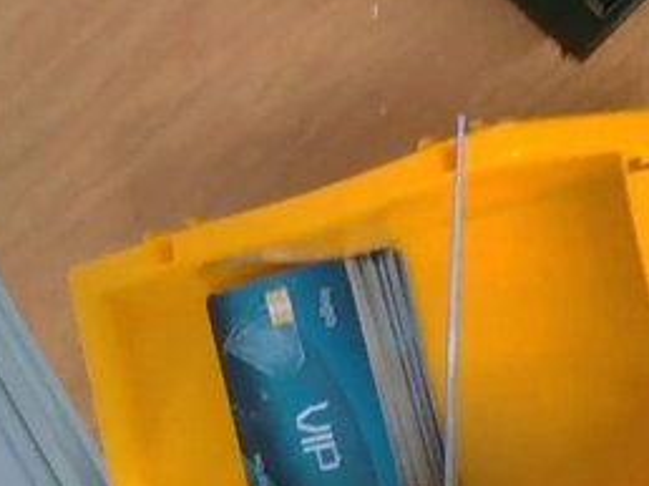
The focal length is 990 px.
> From this vantage point, how far off is the point at (532,384)?
[a] 310 millimetres
[b] 141 millimetres
a
> How far into the scene is the point at (333,1), counting from the camera?
[a] 343 millimetres
[b] 1316 millimetres
[c] 672 millimetres
a
> distance from camera to the point at (398,434)?
[a] 308 millimetres
[b] 145 millimetres
a
> If you measured from the camera, would the point at (428,452) or the point at (36,376) be closer?
[a] the point at (36,376)
[b] the point at (428,452)
b
> Length of the straight line joining the point at (353,248) and the point at (398,434)?
[a] 60 millimetres
[b] 31 millimetres
[c] 115 millimetres
a
> From the camera, how far is the point at (207,303)?
[a] 333 millimetres
[b] 162 millimetres
a
> How far is the point at (353,248) from me, looking through this camera?
[a] 311 millimetres
[b] 190 millimetres
a
